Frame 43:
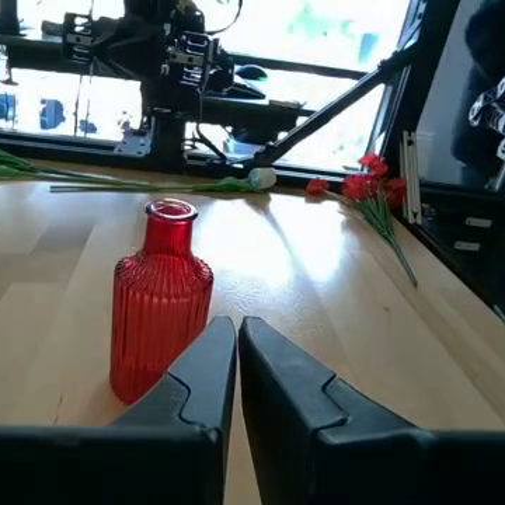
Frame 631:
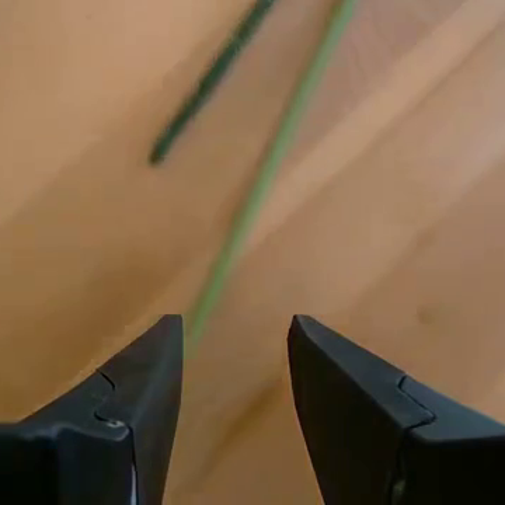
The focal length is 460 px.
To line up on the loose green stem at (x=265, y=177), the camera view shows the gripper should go up.
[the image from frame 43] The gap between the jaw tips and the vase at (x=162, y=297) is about 14.7 cm.
